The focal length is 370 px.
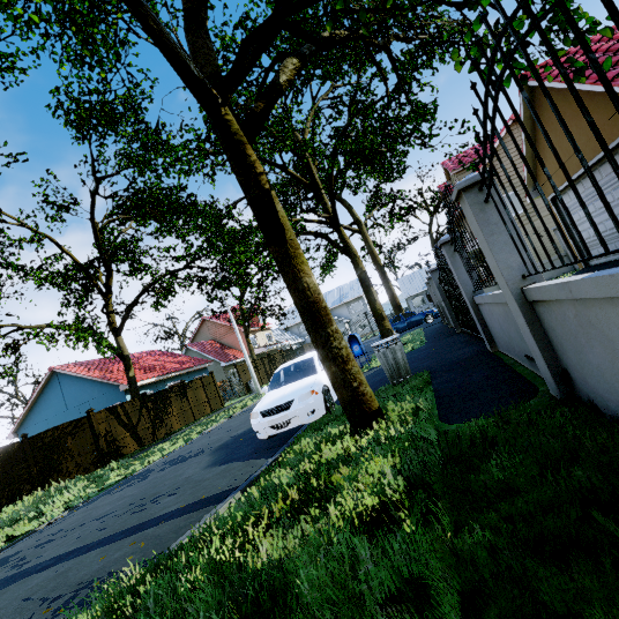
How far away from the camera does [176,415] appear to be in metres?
21.8

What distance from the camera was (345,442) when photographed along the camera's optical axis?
4911 millimetres

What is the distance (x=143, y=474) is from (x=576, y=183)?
49.4ft

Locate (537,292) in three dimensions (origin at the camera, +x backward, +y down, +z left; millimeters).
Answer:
(-3382, -162, -2116)

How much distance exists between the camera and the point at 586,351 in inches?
116

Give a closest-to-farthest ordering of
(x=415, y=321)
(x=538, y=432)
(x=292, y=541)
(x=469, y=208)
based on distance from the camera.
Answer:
1. (x=292, y=541)
2. (x=538, y=432)
3. (x=469, y=208)
4. (x=415, y=321)

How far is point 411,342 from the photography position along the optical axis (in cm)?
1673

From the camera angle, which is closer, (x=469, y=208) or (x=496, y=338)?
(x=469, y=208)

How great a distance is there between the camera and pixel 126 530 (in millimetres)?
5938

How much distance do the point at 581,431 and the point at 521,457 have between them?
0.66 m

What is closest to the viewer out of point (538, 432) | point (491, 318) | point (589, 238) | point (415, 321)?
point (538, 432)

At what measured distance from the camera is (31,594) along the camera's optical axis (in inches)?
191

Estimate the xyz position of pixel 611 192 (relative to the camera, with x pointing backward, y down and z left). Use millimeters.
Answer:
(-8903, -2923, -7492)

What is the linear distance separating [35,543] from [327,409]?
6475 millimetres

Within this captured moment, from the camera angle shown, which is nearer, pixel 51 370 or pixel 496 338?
pixel 496 338

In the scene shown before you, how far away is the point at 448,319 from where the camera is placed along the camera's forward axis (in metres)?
16.2

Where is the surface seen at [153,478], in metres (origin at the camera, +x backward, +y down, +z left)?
(-9.67, 4.27, 3.97)

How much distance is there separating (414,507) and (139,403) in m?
19.7

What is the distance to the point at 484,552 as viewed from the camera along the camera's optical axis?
201 cm

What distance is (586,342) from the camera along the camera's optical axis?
2853 mm

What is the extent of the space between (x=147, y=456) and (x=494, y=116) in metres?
15.8

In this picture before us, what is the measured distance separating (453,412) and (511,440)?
1.64 m

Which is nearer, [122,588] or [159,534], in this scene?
[122,588]
